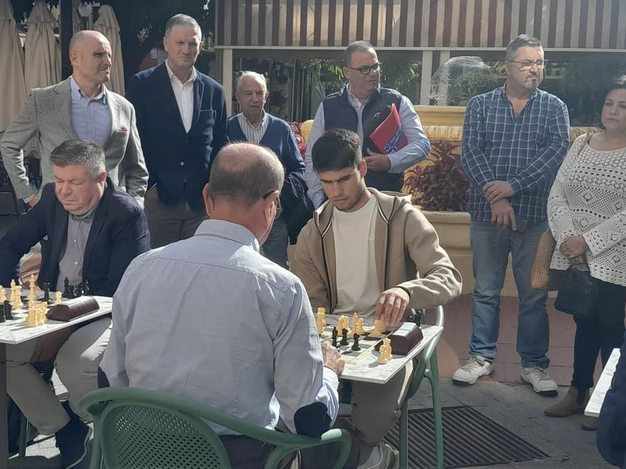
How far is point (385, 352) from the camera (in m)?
3.00
